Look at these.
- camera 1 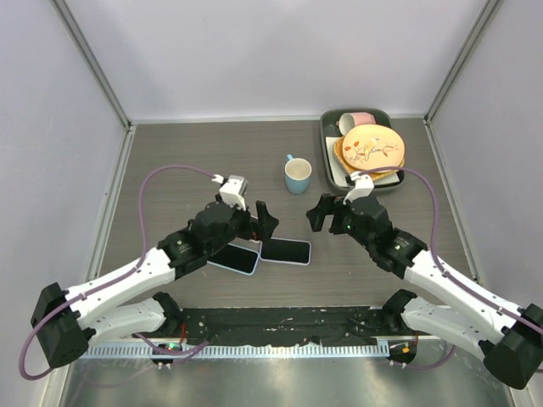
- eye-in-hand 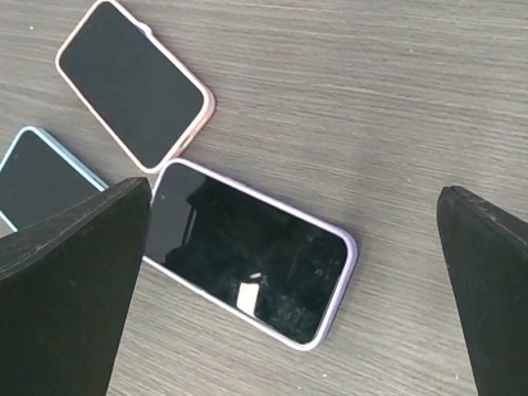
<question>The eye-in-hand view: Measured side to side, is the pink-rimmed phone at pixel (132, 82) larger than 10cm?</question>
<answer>no</answer>
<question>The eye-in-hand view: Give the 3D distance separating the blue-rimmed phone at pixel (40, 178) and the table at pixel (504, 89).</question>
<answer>34.4cm</answer>
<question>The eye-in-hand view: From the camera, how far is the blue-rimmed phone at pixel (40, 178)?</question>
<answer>39.3cm</answer>
